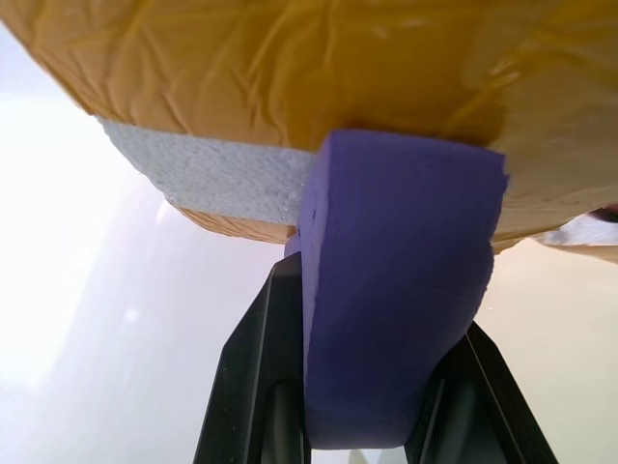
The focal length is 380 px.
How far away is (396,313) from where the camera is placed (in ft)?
0.185

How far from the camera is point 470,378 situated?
61 mm

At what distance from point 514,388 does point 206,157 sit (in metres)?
0.066

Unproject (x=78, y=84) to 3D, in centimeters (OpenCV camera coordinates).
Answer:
(-3.7, -2.4, 6.1)

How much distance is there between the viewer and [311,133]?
0.060m

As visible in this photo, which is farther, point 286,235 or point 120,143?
point 286,235

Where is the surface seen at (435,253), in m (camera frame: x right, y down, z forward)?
(0.018, 0.003, 0.055)

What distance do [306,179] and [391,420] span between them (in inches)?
1.78

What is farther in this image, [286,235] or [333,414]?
[286,235]

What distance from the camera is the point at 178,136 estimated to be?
0.219 feet

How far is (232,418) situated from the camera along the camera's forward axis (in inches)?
2.15

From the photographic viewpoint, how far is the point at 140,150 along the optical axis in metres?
0.072

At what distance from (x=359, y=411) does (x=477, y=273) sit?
0.097 feet

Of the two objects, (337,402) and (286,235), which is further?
(286,235)

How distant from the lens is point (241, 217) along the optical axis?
0.096 m

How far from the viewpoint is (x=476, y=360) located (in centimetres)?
6.4

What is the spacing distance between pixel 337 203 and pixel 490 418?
4.0 centimetres

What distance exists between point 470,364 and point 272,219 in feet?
0.172

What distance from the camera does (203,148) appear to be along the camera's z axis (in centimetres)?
6.8

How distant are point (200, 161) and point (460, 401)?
0.202ft

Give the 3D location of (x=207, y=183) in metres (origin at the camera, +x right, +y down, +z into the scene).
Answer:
(-0.021, -0.010, 0.079)
